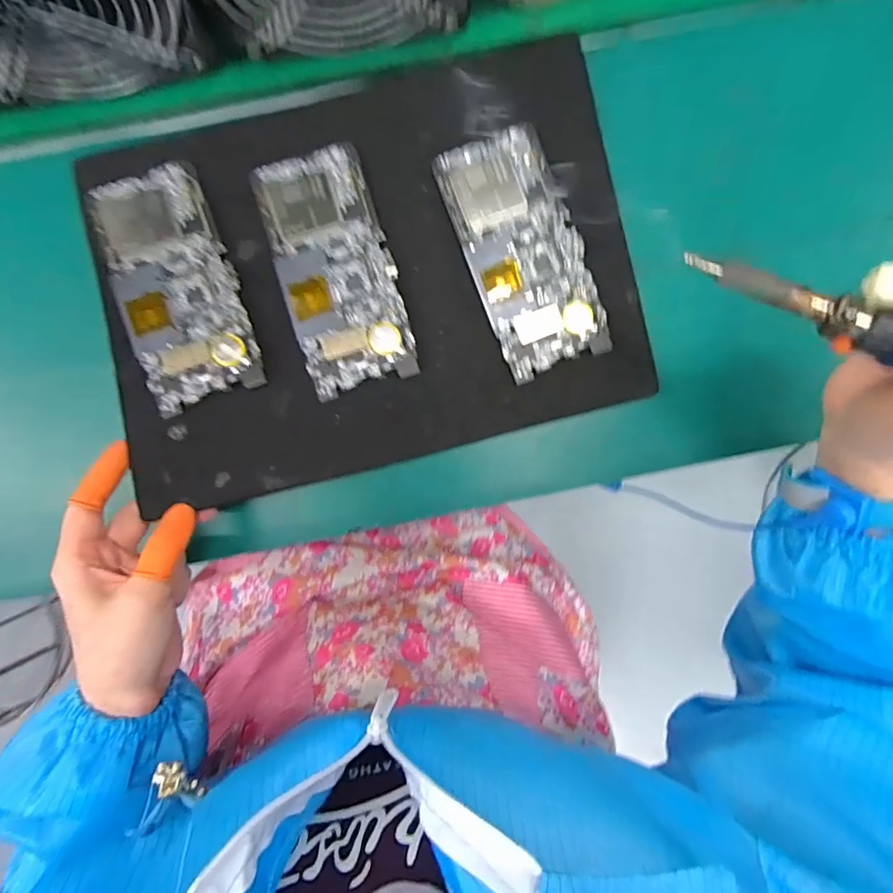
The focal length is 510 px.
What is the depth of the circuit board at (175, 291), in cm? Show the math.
Edge pixels: (133, 176), (211, 394)
Physical size: about 14.6 cm
Size in pixels = sqrt((211 - 133)^2 + (394 - 176)^2) = 232 px
Distance from the camera = focal length * physical size / size in pixels = 510 * 14.6 / 232 = 32.1 cm
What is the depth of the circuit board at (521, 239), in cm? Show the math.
Edge pixels: (480, 139), (564, 361)
Physical size: about 15.7 cm
Size in pixels = sqrt((564 - 480)^2 + (361 - 139)^2) = 237 px
Distance from the camera = focal length * physical size / size in pixels = 510 * 15.7 / 237 = 33.8 cm
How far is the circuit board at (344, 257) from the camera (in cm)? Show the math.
Edge pixels: (302, 156), (369, 380)
Physical size: about 15.2 cm
Size in pixels = sqrt((369 - 302)^2 + (380 - 156)^2) = 234 px
Distance from the camera = focal length * physical size / size in pixels = 510 * 15.2 / 234 = 33.1 cm
